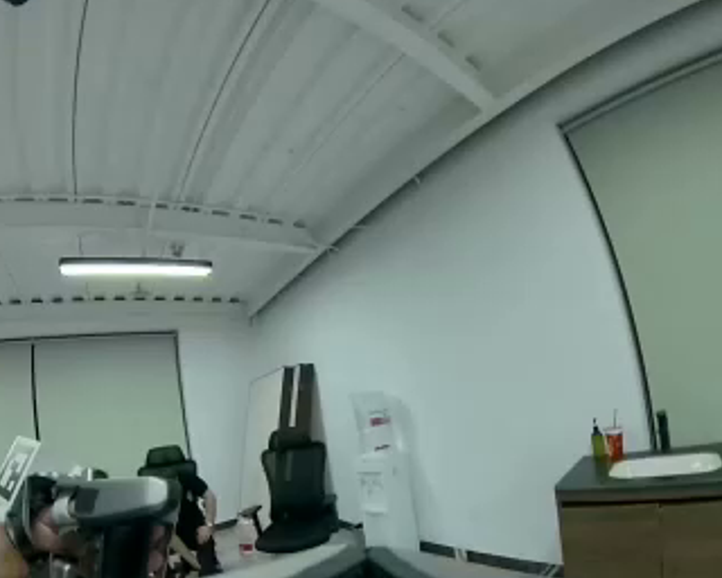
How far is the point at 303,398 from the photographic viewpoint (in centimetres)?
303.5

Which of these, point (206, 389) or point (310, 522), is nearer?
point (310, 522)

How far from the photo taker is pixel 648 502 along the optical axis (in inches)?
29.33

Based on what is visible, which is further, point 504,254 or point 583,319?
point 504,254

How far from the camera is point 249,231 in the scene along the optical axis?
2598 millimetres

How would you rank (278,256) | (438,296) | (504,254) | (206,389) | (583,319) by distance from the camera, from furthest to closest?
(206,389) > (278,256) > (438,296) > (504,254) > (583,319)

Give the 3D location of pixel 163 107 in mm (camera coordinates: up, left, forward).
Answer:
(908, 921, 1502)

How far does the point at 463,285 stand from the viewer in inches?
77.94

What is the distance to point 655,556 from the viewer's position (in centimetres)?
66.7

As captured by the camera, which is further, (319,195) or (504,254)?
(319,195)

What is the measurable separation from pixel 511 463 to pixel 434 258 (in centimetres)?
131.0

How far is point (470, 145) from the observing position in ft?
6.651

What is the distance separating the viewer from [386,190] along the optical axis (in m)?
2.305

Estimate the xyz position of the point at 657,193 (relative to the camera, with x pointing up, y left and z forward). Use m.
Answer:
(0.534, -1.366, 1.335)

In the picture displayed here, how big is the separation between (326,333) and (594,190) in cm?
223.1

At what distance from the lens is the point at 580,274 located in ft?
4.845

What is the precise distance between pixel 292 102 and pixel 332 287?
154.0 centimetres

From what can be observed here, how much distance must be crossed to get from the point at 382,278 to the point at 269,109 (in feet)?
4.287

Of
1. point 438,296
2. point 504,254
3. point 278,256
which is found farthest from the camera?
point 278,256

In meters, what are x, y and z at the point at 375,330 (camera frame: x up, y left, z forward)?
(-0.303, -0.108, 2.508)

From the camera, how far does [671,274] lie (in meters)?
1.254

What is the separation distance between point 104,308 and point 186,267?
1.369 metres

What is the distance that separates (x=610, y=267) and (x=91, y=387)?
445.6 cm
